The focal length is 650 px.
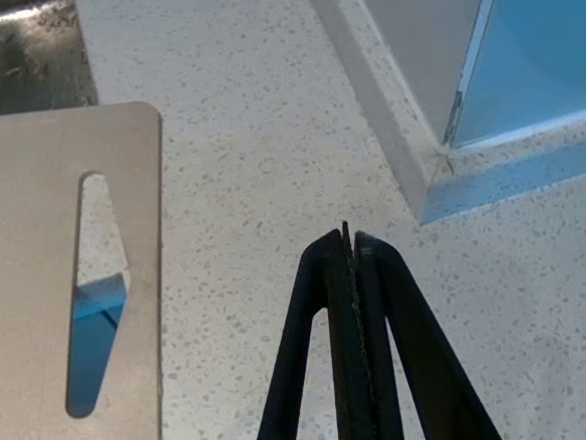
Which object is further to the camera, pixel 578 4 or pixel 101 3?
pixel 101 3

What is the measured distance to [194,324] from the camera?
0.35 meters

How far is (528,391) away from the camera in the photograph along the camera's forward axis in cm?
32.5

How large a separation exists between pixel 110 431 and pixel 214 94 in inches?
8.57

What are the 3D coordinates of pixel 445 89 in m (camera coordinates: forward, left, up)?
(0.335, -0.077, 0.065)

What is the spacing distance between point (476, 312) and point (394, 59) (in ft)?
0.49

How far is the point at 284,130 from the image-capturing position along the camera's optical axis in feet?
1.35

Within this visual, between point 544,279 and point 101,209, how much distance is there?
255mm

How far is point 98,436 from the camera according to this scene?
1.043 ft

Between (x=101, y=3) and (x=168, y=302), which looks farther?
(x=101, y=3)

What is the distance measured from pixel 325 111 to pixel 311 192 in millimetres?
61

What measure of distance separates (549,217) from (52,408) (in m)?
0.29

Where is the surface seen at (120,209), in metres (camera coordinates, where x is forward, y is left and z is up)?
(0.383, 0.100, 0.006)

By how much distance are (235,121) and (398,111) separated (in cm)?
10.6

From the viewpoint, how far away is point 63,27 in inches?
30.05

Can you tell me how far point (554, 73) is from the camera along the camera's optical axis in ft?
1.10

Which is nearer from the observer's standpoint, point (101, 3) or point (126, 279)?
point (126, 279)

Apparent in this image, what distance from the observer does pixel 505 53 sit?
1.028 ft

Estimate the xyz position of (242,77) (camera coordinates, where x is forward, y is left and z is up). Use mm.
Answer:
(432, 32, 91)

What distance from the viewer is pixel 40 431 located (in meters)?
0.32

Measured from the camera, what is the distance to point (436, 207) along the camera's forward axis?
36.7cm
